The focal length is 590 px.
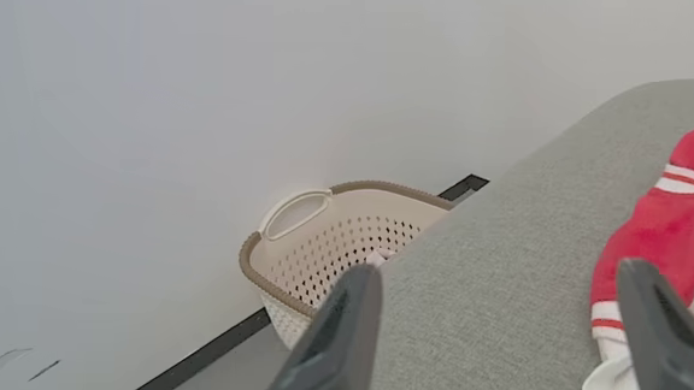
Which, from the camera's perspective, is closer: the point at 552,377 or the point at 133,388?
the point at 552,377

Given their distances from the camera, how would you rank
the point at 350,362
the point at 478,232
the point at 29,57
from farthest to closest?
the point at 29,57, the point at 478,232, the point at 350,362

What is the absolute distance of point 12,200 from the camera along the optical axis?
2.396ft

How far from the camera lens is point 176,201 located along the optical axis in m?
0.835

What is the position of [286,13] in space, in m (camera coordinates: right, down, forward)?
(-0.076, -0.237, 0.818)

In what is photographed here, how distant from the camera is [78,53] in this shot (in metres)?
0.710

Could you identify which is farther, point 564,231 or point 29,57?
point 29,57

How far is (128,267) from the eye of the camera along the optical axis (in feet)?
2.723

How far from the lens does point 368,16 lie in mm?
890

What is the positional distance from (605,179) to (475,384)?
183 mm

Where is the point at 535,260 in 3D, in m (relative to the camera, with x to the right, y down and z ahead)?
(0.104, 0.037, 0.322)

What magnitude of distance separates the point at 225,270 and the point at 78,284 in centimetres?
18.3

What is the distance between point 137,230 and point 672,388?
80.3 cm

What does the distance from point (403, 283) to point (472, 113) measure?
2.589ft

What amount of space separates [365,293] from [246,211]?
80.9cm

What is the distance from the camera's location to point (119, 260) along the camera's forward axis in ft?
2.694

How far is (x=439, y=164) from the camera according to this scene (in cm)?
108.6

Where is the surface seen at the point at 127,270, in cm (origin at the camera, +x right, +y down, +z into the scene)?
(-26.6, 9.4, 83.1)

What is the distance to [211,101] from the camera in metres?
0.810

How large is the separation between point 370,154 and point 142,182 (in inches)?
13.26

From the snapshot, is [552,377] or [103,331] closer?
[552,377]

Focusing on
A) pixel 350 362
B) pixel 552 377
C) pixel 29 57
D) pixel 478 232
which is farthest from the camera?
pixel 29 57

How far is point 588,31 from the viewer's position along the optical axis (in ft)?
2.543
